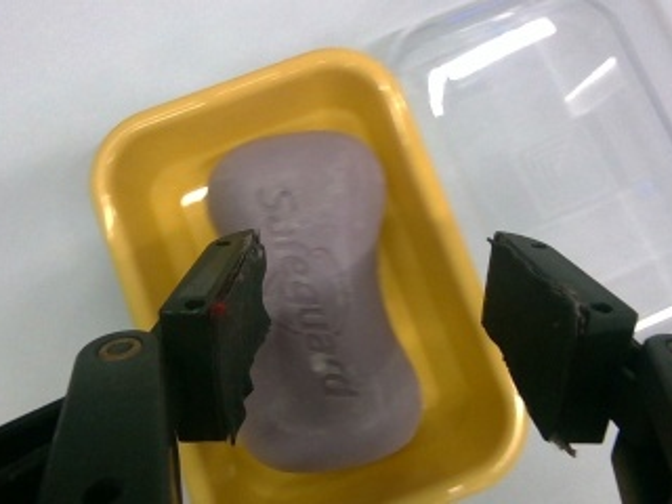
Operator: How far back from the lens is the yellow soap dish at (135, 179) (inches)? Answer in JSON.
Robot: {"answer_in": 5.2}
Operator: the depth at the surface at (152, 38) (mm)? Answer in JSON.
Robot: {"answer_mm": 166}
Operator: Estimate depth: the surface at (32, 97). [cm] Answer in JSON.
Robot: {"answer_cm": 16.4}
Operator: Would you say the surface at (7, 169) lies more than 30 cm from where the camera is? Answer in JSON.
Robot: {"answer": false}
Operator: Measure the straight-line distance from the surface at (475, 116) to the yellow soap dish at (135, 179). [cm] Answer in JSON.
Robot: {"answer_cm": 11.7}
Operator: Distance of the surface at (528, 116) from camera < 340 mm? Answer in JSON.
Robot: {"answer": true}
